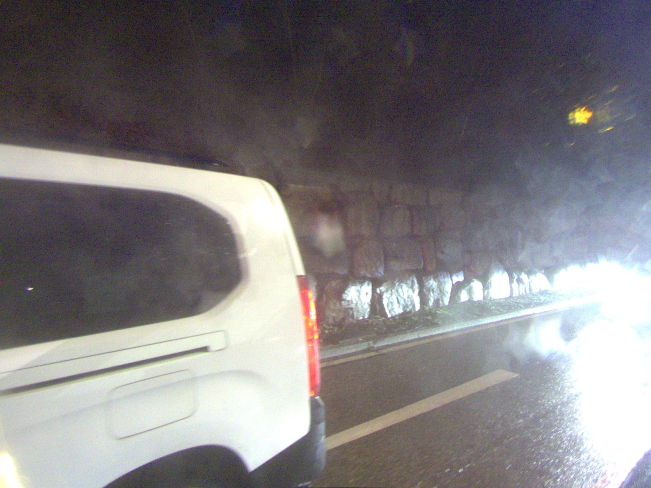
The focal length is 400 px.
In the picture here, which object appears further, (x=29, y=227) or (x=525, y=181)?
(x=525, y=181)

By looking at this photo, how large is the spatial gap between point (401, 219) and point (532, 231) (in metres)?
5.29

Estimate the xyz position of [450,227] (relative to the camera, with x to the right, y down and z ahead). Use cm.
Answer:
(281, -35, 892)

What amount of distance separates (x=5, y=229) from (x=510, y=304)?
9034 mm

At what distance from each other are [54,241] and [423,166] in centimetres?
1435

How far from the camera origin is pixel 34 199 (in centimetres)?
132

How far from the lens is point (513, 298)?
9454 millimetres

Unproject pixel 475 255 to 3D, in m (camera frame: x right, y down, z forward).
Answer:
(3.51, 0.25, 9.22)

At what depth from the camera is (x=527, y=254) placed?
10.6m

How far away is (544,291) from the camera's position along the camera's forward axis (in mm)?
10747

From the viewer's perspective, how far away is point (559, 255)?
11.8m

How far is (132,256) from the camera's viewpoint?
1471 millimetres

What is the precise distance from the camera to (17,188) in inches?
51.7

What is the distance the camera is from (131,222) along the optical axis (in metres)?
1.48

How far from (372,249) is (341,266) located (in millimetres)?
774

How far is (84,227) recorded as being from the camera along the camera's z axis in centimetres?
137

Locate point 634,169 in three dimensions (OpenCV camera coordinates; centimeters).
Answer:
(1946, -452, 2434)

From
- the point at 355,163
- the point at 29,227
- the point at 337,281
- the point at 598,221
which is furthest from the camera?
the point at 598,221

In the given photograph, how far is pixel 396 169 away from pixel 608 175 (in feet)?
58.5

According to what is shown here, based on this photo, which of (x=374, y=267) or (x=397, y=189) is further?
(x=397, y=189)

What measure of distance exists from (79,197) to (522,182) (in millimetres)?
21833

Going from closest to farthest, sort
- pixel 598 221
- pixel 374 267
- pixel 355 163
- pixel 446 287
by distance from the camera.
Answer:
pixel 374 267 < pixel 446 287 < pixel 355 163 < pixel 598 221

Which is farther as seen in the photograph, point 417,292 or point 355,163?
point 355,163
